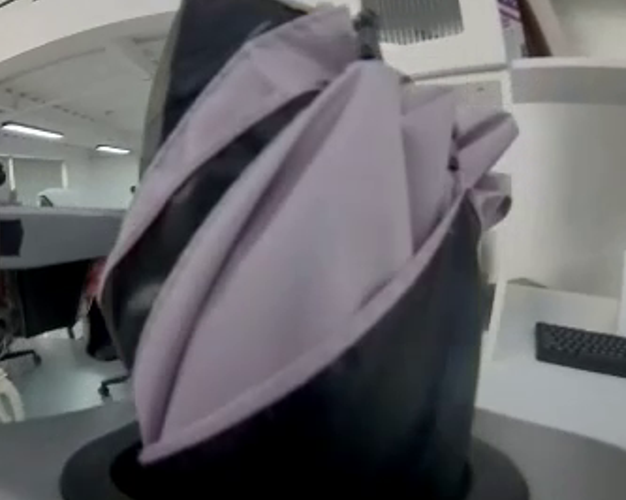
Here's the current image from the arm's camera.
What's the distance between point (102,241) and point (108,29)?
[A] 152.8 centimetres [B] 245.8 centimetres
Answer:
[B]
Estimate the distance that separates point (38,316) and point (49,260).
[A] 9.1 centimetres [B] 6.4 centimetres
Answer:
[B]
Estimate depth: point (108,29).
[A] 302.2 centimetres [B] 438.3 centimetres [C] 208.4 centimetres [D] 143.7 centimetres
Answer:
[D]
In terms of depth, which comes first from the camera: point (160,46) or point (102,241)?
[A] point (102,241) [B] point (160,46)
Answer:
[A]
